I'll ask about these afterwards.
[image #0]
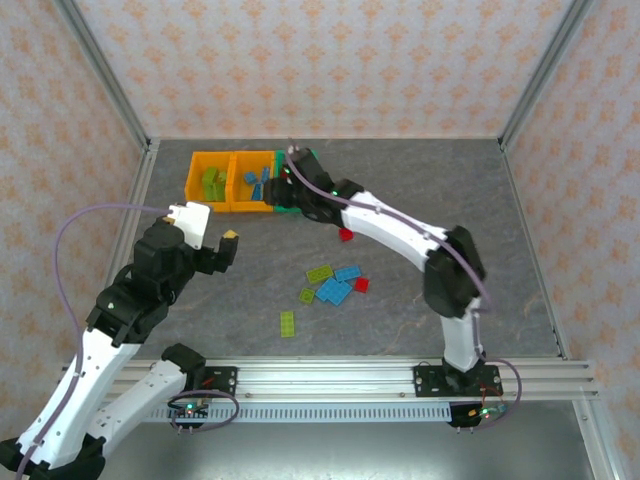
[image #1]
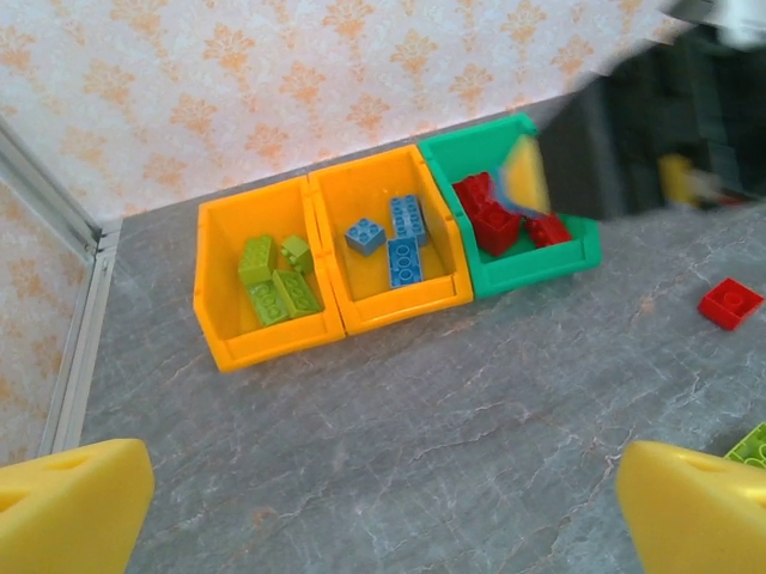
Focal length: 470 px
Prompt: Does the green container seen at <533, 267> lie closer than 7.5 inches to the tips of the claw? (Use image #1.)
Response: no

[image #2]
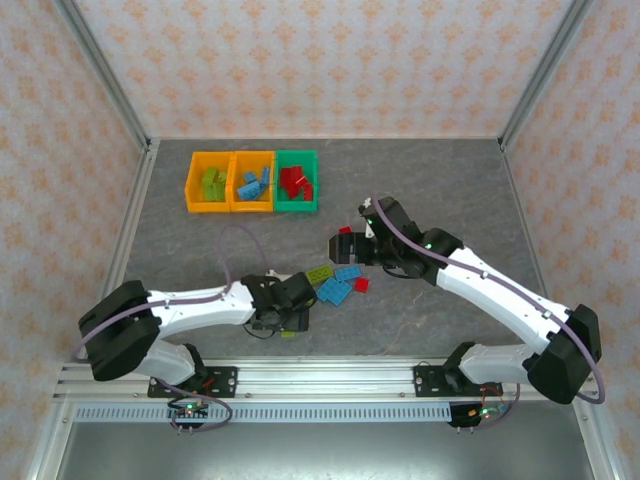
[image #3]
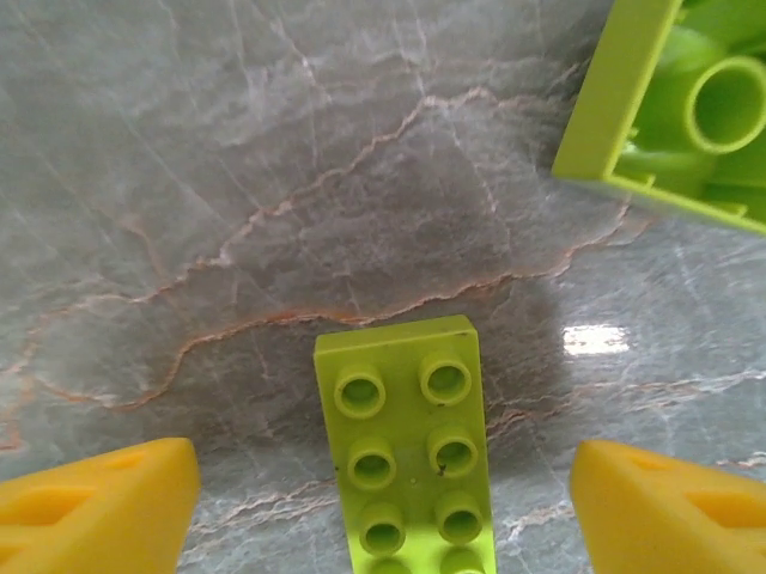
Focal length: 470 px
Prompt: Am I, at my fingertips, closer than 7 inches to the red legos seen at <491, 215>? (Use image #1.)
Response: no

